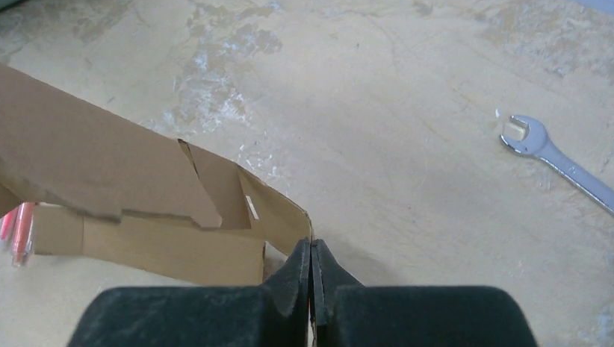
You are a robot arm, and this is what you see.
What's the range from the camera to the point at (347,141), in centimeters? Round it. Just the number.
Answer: 29
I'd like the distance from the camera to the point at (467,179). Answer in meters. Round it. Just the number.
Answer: 0.26
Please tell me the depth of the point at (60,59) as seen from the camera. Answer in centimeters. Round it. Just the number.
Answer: 40
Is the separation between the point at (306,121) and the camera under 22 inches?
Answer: yes
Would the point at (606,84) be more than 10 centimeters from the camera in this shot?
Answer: yes
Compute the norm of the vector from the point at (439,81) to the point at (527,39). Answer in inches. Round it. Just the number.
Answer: 4
